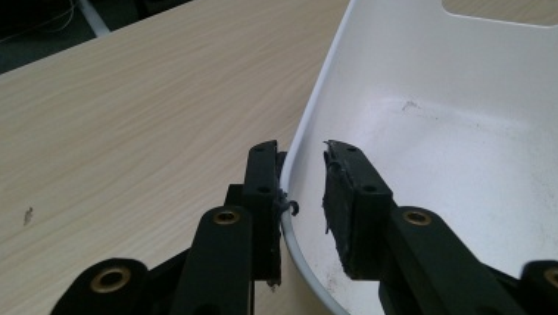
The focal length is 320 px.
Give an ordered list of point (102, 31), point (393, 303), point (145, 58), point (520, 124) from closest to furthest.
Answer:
point (393, 303) → point (520, 124) → point (145, 58) → point (102, 31)

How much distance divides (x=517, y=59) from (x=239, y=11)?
337 millimetres

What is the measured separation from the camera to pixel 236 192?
92 millimetres

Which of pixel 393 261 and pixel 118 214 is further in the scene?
pixel 118 214

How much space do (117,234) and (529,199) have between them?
0.31m

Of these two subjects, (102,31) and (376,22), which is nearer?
(376,22)

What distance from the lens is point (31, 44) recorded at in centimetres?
150.7

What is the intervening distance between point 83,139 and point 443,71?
1.097 ft

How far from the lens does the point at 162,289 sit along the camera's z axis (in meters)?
0.07

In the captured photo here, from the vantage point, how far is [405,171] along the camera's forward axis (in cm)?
25.6

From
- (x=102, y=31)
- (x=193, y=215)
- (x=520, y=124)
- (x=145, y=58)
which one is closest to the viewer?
(x=193, y=215)

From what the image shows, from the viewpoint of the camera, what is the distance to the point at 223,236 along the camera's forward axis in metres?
0.07

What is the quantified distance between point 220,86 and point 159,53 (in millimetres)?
104

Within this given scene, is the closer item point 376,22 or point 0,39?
point 376,22

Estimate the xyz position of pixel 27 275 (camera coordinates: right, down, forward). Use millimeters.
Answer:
(-173, 81, 217)

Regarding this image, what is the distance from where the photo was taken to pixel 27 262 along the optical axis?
0.22 meters

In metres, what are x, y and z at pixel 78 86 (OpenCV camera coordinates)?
(-0.220, -0.079, 0.347)

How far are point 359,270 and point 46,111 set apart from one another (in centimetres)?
36.2

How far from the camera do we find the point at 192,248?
0.06 metres

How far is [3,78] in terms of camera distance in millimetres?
360

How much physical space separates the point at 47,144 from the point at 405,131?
0.33m

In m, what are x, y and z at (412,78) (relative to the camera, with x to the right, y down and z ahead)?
(0.122, -0.072, 0.290)

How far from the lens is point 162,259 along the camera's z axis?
22.1 cm
